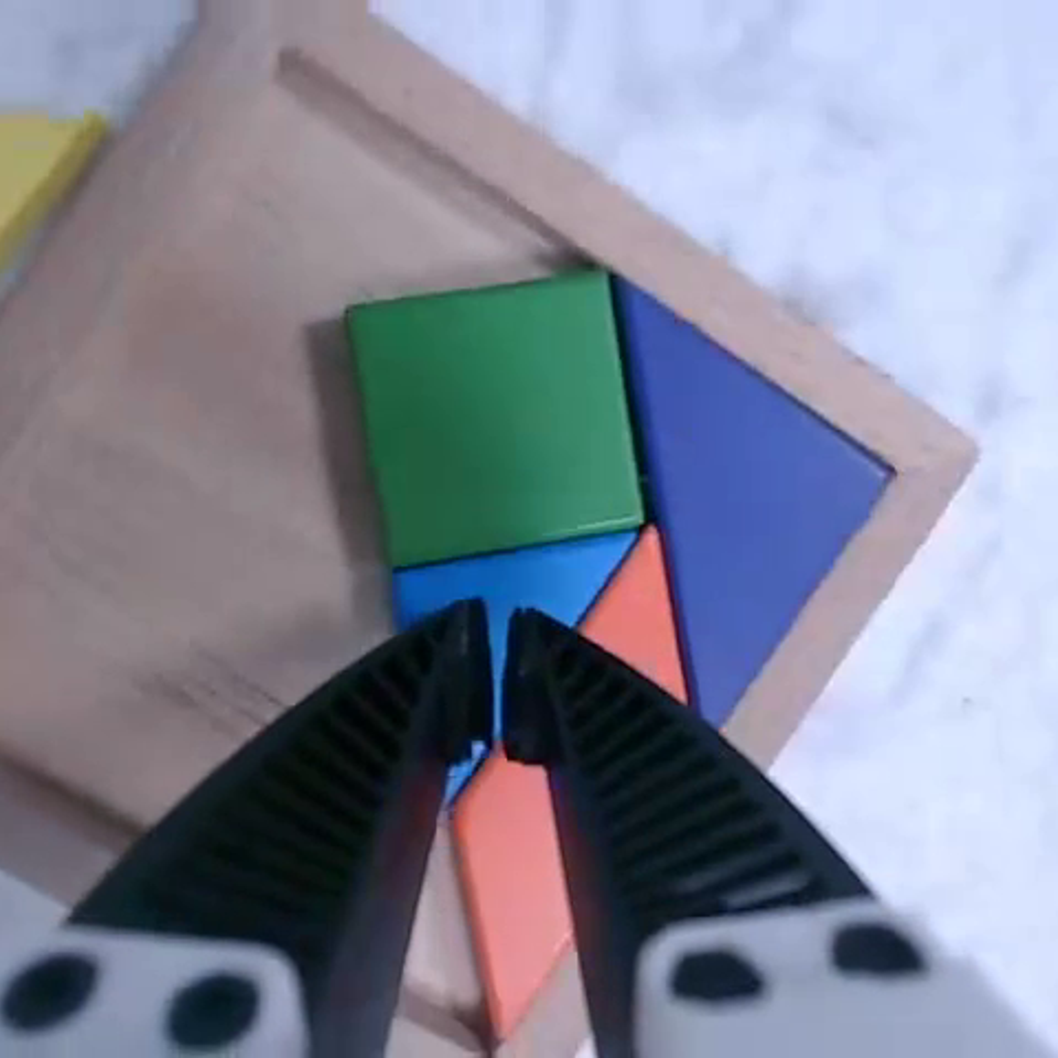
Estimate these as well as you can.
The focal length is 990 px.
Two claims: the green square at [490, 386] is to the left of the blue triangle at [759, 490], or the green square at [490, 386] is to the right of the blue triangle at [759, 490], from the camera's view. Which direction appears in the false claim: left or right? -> right
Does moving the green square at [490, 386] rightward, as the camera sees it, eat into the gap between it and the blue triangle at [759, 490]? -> yes
